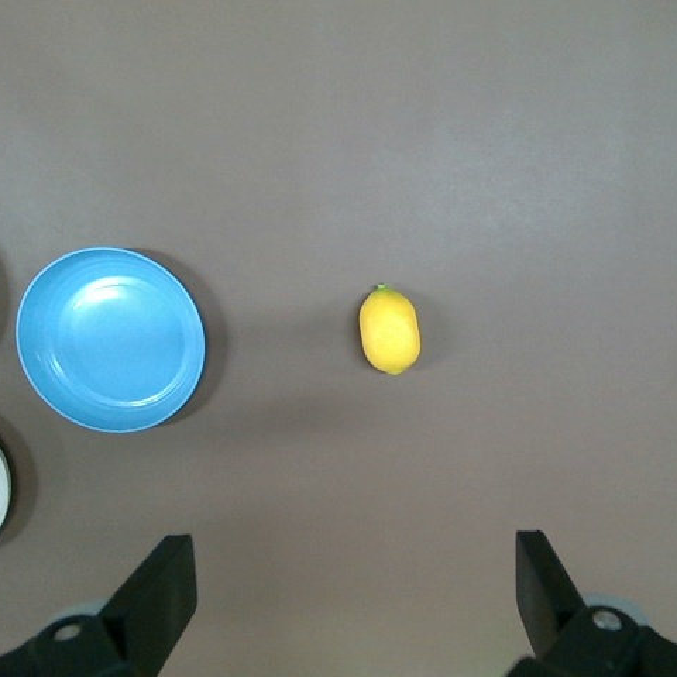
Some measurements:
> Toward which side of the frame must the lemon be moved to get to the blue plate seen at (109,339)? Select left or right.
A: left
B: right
A
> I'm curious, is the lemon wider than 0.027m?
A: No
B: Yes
B
